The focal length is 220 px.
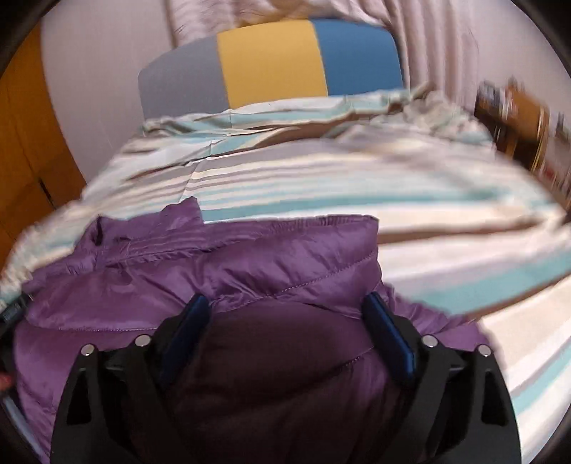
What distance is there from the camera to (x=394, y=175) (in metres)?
0.22

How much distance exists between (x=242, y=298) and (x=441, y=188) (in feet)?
0.77

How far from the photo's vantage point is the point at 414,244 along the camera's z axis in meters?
0.15

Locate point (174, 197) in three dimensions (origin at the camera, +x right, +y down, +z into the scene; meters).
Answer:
(-0.144, -0.054, 0.257)

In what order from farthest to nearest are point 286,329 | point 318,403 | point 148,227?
point 148,227
point 286,329
point 318,403

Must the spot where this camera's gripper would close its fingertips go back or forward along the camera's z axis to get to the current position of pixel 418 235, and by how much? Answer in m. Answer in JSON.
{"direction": "forward", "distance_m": 0.032}

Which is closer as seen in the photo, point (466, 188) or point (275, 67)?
point (466, 188)

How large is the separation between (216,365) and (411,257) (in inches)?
5.86

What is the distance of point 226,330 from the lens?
107 millimetres

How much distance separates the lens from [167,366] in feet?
0.21

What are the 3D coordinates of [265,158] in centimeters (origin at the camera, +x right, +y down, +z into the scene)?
(-2.7, -11.0, 28.6)

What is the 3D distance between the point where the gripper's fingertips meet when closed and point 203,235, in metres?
0.08

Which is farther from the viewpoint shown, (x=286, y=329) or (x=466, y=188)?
(x=466, y=188)

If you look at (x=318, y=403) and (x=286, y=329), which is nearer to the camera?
(x=318, y=403)

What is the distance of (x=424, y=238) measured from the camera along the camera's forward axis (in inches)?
6.22

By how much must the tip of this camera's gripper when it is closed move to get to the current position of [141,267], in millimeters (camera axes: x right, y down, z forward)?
(-107, -15, 8)

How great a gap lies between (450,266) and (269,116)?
0.72 meters

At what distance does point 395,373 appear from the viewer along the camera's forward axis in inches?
2.68

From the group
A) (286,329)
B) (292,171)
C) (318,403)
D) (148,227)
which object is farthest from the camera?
(292,171)

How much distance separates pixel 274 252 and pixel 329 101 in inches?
30.95

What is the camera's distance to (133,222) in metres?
0.20

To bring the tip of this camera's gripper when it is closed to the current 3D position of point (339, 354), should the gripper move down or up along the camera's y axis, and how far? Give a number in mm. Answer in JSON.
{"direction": "down", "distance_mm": 19}

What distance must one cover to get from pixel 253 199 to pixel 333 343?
0.549 ft

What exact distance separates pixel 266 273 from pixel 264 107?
0.74 meters

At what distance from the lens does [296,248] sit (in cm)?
11.9

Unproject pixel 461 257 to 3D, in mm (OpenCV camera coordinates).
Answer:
(144, 15, 137)

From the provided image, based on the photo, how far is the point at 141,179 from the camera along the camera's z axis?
0.33 m
